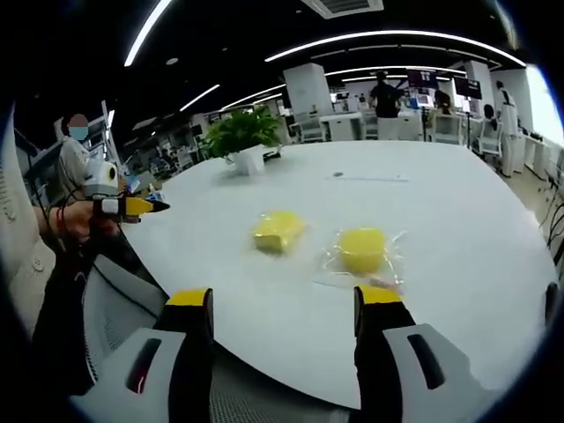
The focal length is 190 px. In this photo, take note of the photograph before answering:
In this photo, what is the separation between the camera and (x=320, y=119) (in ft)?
10.24

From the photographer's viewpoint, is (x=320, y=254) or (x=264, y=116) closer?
(x=320, y=254)

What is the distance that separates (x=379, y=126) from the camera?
2.41 meters

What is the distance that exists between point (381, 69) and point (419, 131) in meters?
3.62

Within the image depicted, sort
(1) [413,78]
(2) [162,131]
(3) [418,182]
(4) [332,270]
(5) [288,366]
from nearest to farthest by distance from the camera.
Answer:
(5) [288,366], (4) [332,270], (3) [418,182], (1) [413,78], (2) [162,131]

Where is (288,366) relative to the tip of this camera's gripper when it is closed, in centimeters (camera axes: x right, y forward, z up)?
(-0.4, 3.9, -13.7)

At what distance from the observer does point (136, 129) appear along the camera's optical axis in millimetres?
4230

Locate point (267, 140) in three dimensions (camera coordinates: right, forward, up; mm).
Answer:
(-73, 836, 320)

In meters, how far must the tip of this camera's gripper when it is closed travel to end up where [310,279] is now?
0.17

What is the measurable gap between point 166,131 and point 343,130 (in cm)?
539.1

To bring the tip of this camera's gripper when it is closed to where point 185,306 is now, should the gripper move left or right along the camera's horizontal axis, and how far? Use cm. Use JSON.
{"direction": "left", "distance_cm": 6.1}

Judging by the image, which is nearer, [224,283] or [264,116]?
[224,283]

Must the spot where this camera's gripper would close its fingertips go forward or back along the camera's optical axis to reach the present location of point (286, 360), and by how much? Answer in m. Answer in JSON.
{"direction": "forward", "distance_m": 0.046}

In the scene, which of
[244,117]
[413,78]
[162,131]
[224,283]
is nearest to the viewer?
[224,283]

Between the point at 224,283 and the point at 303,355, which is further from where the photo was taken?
the point at 224,283

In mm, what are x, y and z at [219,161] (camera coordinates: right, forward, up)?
(-556, 1543, 413)

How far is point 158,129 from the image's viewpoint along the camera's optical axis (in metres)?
4.72

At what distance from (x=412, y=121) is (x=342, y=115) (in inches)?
50.40

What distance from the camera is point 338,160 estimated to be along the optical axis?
77.5 cm

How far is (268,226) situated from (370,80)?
21.090 ft

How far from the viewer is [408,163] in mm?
588

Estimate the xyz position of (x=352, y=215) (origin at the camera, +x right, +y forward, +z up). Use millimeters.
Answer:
(161, 408, -16)

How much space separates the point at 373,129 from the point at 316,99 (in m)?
2.84

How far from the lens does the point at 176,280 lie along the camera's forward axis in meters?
0.34

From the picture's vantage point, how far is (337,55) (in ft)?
13.51

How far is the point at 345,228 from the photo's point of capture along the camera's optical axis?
1.230 feet

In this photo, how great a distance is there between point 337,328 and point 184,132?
21.453ft
